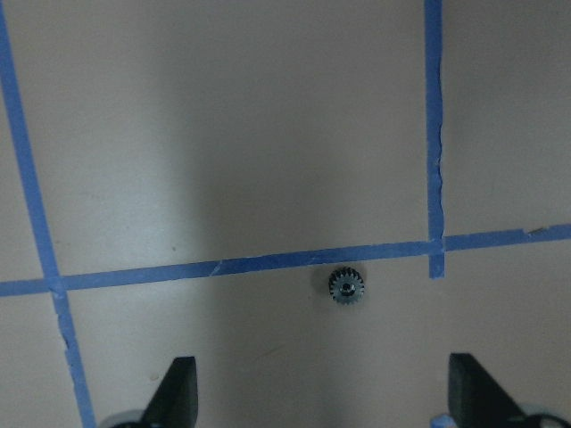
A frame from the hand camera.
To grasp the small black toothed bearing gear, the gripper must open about 21mm.
